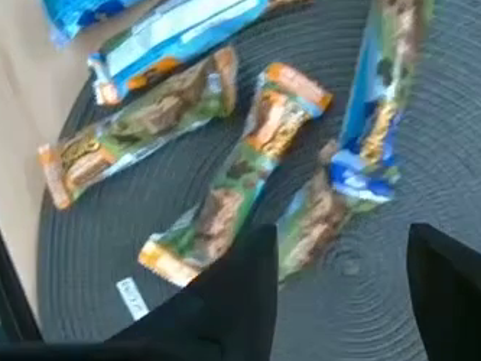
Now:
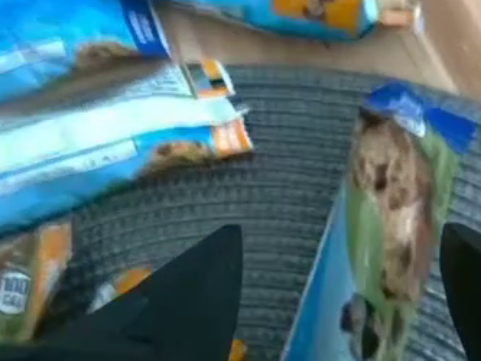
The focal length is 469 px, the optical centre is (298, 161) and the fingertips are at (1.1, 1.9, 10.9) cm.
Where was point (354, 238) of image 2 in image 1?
[380, 32]
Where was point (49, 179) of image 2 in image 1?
[215, 25]
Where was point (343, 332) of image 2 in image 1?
[377, 76]
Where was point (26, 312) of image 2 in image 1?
[226, 90]
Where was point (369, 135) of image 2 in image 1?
out of view
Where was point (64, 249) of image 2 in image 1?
[232, 59]
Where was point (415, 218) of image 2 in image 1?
[412, 17]
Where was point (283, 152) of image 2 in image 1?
out of view
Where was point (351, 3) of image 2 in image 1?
out of view
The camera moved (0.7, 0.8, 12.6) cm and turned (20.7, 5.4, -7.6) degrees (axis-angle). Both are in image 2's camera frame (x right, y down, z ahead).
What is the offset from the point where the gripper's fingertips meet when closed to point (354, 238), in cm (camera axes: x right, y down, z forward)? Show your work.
Match in image 1: (380, 32)
Lens distortion: small
Corrected for the turn = (380, 32) rotated by (-20.7, -5.4, 7.6) degrees = (338, 213)
Shift in y = 213 − 238 = -25 px
Pixels from centre = 213 − 161 = 52 px
Depth = (focal length × move down − pixels from centre × move ahead) ÷ shift = (469 × 0.8 − 52 × 12.6) ÷ (-25) = (375.2 − 655.2) ÷ (-25) = -280 ÷ (-25) = 11.2 cm
Right of the camera = (x − centre x) × depth ÷ focal length = (354 − 298) × 11.2 ÷ 469 = 1.3 cm
Down from the camera = (y − centre y) × depth ÷ focal length = (238 − 161) × 11.2 ÷ 469 = 1.8 cm
From the fingertips = (right, down, depth) − fingertips = (1.3, 1.8, 11.2) − (1.1, 1.9, 10.9) = (0.2, -0.1, 0.3) cm
If I closed now, would that point be between the fingertips? yes
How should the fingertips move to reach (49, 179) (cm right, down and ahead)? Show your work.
Match in image 1: (215, 25)
Lens distortion: small
Corrected for the turn = (215, 25) rotated by (-20.7, -5.4, 7.6) degrees = (180, 184)
Shift in x = 180 − 49 = 131 px
Pixels from centre = 180 − 298 = -118 px
Depth = (focal length × move right − pixels from centre × move ahead) ÷ shift = (469 × 0.7 − (-118) × 12.6) ÷ 131 = (328.3 − (-1486.8)) ÷ 131 = 1815.1 ÷ 131 = 13.9 cm
Right of the camera = (x − centre x) × depth ÷ focal length = (49 − 298) × 13.9 ÷ 469 = -7.4 cm
Down from the camera = (y − centre y) × depth ÷ focal length = (179 − 161) × 13.9 ÷ 469 = 0.5 cm
From the fingertips = (right, down, depth) − fingertips = (-7.4, 0.5, 13.9) − (1.1, 1.9, 10.9) = (-8.5, -1.4, 3.0) cm
If I closed now, would that point be between the fingertips? no
